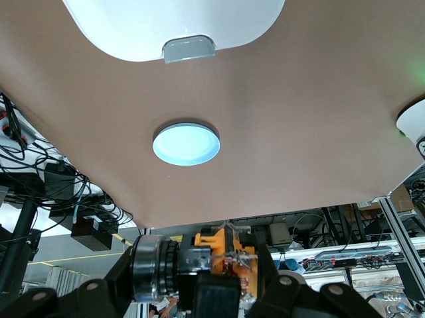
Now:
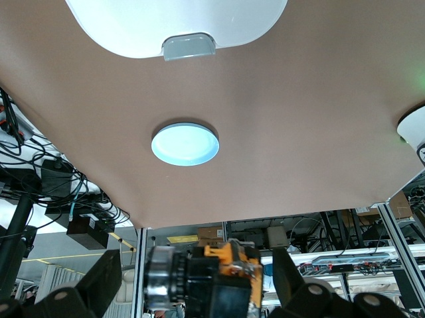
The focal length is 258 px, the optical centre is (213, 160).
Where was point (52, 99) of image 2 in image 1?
[53, 103]
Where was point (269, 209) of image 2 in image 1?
[271, 205]
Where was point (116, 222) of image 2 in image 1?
[119, 223]
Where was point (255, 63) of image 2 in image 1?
[254, 62]
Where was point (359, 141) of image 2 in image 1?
[359, 136]
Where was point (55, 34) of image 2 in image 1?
[55, 39]
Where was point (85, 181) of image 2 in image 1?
[88, 183]
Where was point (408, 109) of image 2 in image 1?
[407, 103]
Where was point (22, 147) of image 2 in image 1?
[26, 151]
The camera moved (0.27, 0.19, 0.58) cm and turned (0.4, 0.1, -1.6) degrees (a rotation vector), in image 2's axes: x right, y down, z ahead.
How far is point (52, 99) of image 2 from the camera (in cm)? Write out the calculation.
Match in image 1: (53, 103)
Lens distortion: small
With the camera's turn undone = (53, 103) rotated by (-0.4, -0.1, 1.6) degrees = (54, 100)
Shift in x = 54 - 52 = 2 px, too small to triangulate
Depth by eye ~ 56.6 cm
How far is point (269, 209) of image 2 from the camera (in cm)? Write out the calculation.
Match in image 1: (271, 205)
Lens distortion: small
With the camera's turn undone = (271, 205) rotated by (-0.4, -0.1, 1.6) degrees = (269, 208)
Shift in y = 208 - 209 = -1 px, too small to triangulate
Depth by eye ~ 118.1 cm
